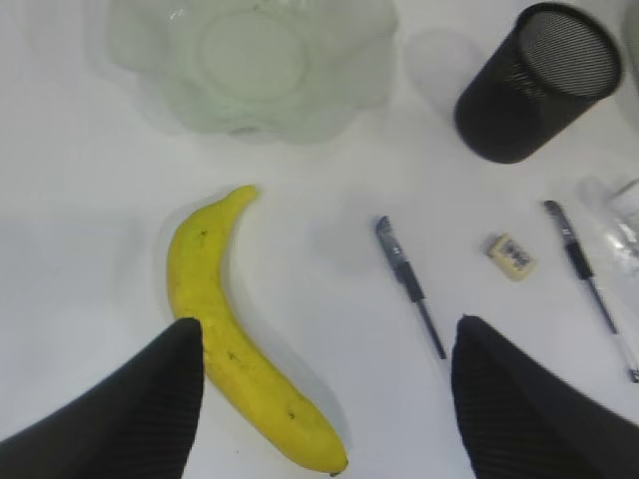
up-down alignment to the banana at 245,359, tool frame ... Down by 10.7 cm
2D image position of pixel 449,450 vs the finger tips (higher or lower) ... Lower
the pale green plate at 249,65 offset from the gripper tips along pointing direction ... 32.5 cm
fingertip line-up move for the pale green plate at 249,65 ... Left by 6.3 cm / up by 5.2 cm
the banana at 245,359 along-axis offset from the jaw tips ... 14.7 cm
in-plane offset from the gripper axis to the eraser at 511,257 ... Right by 14.6 cm / down by 8.8 cm
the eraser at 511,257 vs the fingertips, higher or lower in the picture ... Higher
